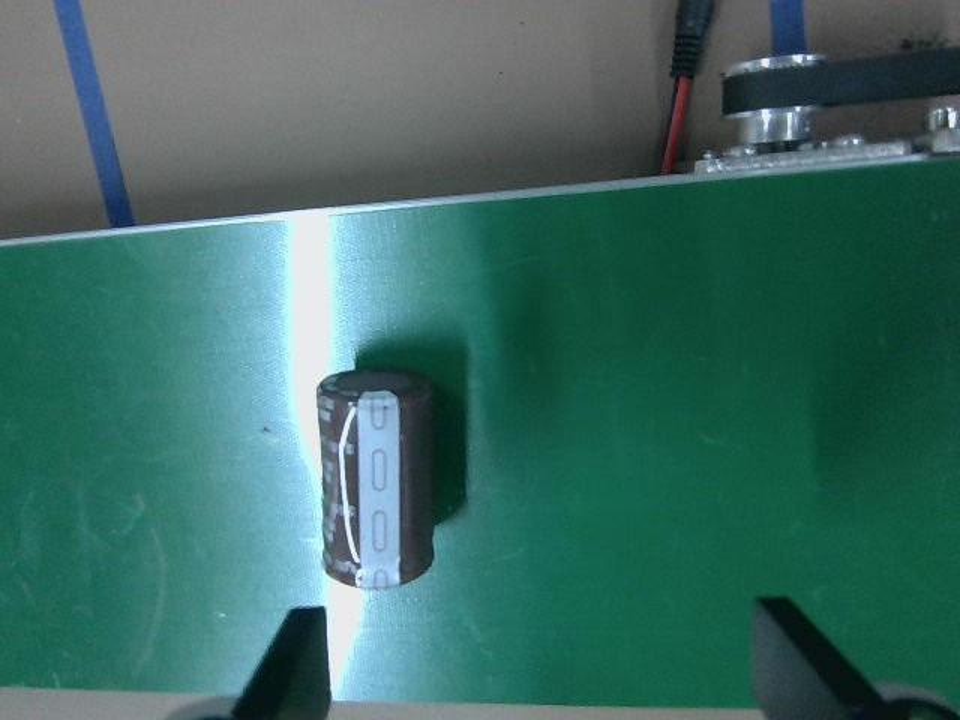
> Lateral shift needed to align the end effector with the capacitor near (375, 411)?
Measured sideways from the fingers, the position of the capacitor near (375, 411) is 3.8 cm to the left.
> Along the line the hand is pointing, how far ahead of the fingertips does the capacitor near (375, 411) lie?
Only counting the approach direction, the capacitor near (375, 411) is forward of the fingertip plane by 1.3 cm.
> Please tell me if, in the camera image, the end effector must shift up or down to be aimed at the capacitor near (375, 411).
For pointing at the capacitor near (375, 411), the required shift in the wrist image is up.
